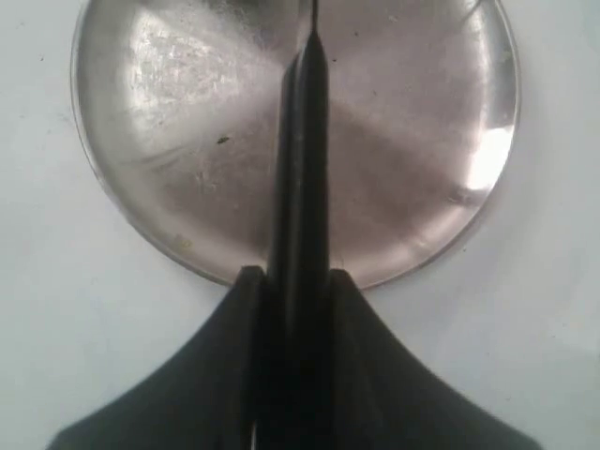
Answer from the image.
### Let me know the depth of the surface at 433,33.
31.4 centimeters

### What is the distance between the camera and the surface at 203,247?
27.6 centimeters

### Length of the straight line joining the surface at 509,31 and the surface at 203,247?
24.8 centimeters

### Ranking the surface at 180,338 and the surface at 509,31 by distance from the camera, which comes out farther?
The surface at 509,31

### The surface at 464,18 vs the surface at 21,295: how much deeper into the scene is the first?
4.3 centimeters

